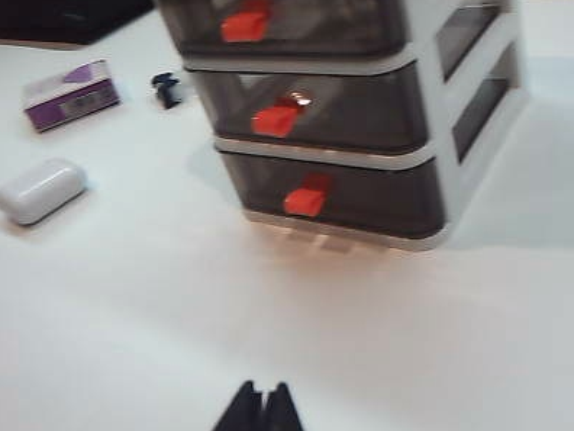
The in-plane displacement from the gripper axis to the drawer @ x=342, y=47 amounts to 11 mm to the right and 24 mm down.
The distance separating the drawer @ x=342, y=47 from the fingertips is 198 mm.
